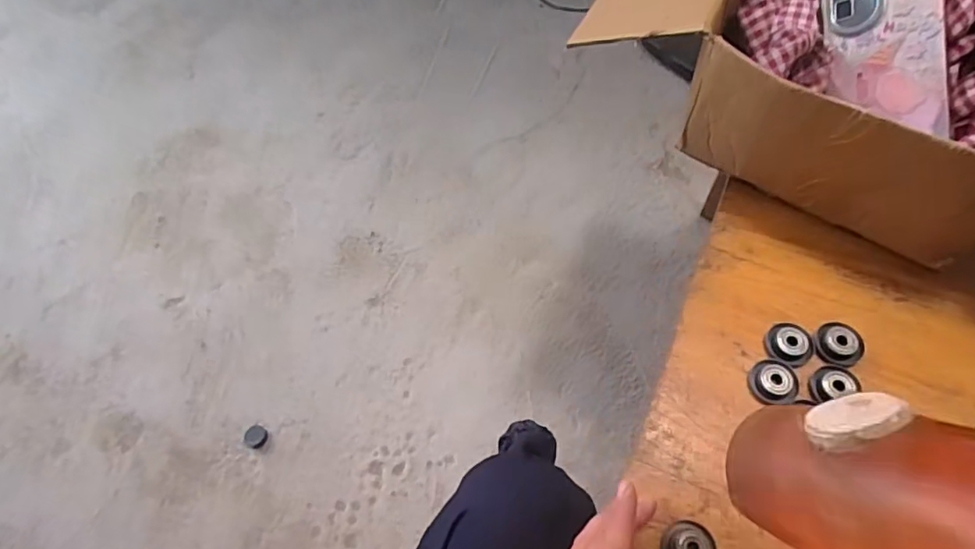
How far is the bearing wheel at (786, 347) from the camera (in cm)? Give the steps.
Opposite edges: (764, 345), (814, 345)
Actual size ≈ 3.6 cm
Apparent size = 814 - 764 = 50 px
Focal length ≈ 560 px
Depth = focal length · actual size / apparent size = 560 · 3.6 / 50 = 40.3 cm
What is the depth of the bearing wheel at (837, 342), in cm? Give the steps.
Opposite edges: (815, 345), (864, 345)
Actual size ≈ 3.6 cm
Apparent size = 864 - 815 = 49 px
Depth = focal length · actual size / apparent size = 560 · 3.6 / 49 = 41.1 cm
